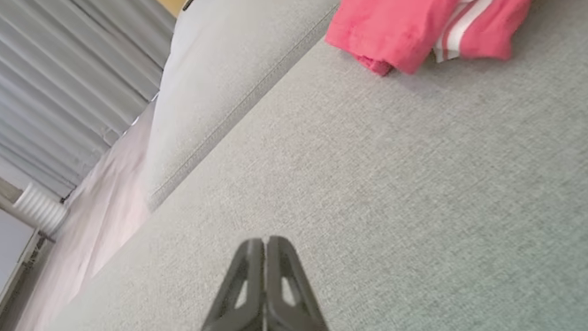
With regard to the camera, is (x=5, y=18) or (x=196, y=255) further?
(x=5, y=18)

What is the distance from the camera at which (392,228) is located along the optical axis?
7.94 inches

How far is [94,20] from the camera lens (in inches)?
139.35

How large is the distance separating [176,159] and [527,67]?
0.57 m

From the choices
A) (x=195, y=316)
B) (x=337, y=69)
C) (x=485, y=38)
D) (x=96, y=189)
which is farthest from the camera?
(x=96, y=189)

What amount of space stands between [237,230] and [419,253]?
5.50 inches

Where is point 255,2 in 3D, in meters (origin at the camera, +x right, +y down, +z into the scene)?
(-0.080, -0.326, 0.912)

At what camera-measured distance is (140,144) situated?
296.2 cm

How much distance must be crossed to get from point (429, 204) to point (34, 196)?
370.3 centimetres

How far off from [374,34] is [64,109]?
408.4 centimetres

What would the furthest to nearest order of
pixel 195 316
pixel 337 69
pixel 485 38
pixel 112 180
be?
pixel 112 180 > pixel 337 69 > pixel 195 316 > pixel 485 38

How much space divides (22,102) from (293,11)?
3.83 metres

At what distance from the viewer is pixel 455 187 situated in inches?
7.62

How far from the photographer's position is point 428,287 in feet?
0.57

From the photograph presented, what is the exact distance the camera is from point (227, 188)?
34.5 cm

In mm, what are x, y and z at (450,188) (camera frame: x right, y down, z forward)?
(68, 11, 195)

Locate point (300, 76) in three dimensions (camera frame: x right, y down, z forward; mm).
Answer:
(5, -81, 414)

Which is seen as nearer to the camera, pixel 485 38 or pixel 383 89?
pixel 485 38

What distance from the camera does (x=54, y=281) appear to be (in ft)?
7.56

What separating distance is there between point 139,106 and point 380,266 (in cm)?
400.6

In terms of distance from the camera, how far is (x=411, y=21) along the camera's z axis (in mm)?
244

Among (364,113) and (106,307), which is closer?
(364,113)

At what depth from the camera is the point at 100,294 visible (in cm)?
41.2
